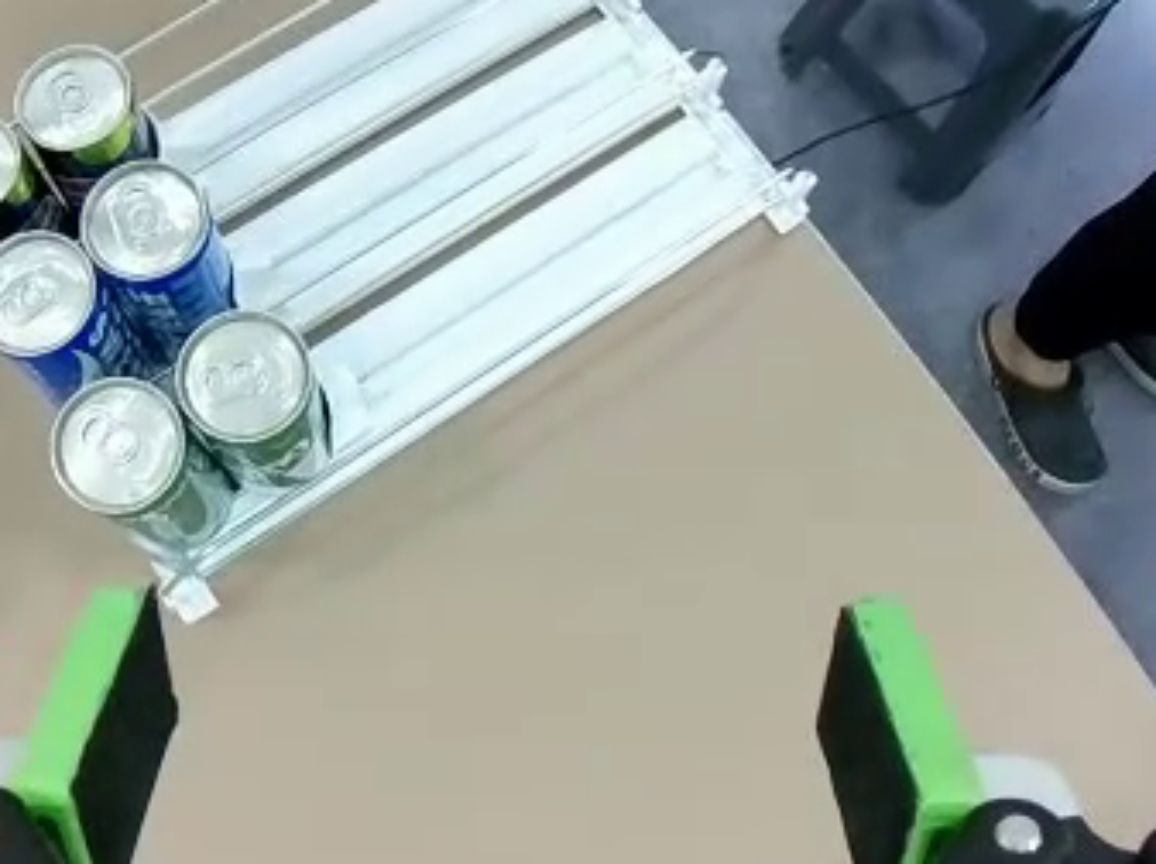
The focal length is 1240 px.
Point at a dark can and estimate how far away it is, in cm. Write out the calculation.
Location: (152, 234)
Edge pixels: (114, 285), (214, 225)
Size in the image = √((214 - 114)² + (285 - 225)²) = 117 px
Actual size ≈ 4.6 cm
Depth = focal length × actual size / size in the image = 1240 × 4.6 / 117 = 48.8 cm
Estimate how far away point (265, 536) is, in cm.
57.7
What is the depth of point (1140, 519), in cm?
153.9
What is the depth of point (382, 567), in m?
0.576
